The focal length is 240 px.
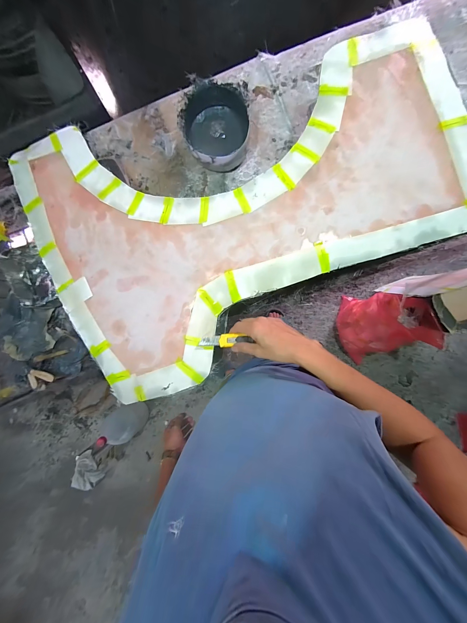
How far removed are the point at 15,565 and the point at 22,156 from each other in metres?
2.20

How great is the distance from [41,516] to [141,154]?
6.666ft

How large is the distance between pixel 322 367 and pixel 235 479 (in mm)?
189

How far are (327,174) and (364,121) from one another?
4.98 inches

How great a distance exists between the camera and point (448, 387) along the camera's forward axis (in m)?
1.24

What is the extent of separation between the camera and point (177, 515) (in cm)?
28.6

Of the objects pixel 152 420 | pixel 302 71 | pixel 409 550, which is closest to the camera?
pixel 409 550

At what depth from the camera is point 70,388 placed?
1.50 meters

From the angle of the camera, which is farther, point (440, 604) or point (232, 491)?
point (232, 491)

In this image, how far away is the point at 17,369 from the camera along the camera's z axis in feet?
2.42

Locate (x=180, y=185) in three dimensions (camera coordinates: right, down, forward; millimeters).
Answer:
(-150, -377, 693)

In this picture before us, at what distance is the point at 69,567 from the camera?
151.6 cm

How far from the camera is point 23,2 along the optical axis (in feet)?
2.98

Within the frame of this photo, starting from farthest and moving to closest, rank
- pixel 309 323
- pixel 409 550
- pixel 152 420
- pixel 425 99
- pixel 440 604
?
pixel 152 420, pixel 309 323, pixel 425 99, pixel 409 550, pixel 440 604

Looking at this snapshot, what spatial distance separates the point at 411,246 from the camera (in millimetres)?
445

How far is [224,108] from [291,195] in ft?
1.23

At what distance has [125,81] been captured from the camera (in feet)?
3.37

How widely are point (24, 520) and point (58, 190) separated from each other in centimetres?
200.2

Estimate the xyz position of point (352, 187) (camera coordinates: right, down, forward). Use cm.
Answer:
(24.0, -25.1, 45.3)

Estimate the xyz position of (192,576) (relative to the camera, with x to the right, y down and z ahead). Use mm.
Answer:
(-32, 219, 218)

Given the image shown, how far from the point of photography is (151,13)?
88.8 cm

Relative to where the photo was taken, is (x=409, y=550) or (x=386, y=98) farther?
(x=386, y=98)

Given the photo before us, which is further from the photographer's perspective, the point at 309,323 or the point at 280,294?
the point at 309,323
